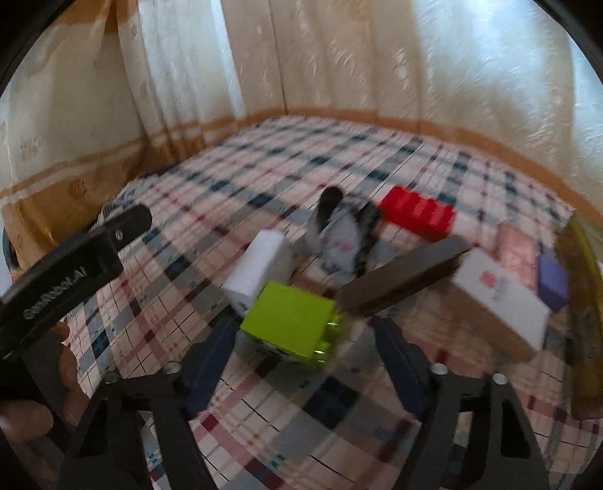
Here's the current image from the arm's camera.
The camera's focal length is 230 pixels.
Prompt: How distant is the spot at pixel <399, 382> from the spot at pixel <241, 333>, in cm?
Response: ~9.9cm.

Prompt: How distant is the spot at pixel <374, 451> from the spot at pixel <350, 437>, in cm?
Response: ~1.5cm.

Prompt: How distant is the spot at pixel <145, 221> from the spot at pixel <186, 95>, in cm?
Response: ~74.0cm.

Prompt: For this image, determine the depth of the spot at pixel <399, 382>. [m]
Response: ~0.075m.

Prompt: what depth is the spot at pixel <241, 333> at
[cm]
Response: ~13.8cm.

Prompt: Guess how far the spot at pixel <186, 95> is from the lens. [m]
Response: ~0.551m.

